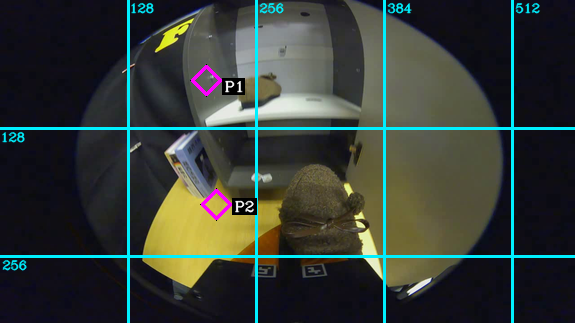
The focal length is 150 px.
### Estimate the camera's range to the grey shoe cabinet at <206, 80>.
roughly 10.1 in

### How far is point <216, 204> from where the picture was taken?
roughly 18.9 in

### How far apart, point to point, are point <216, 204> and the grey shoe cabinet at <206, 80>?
roughly 18.3 in

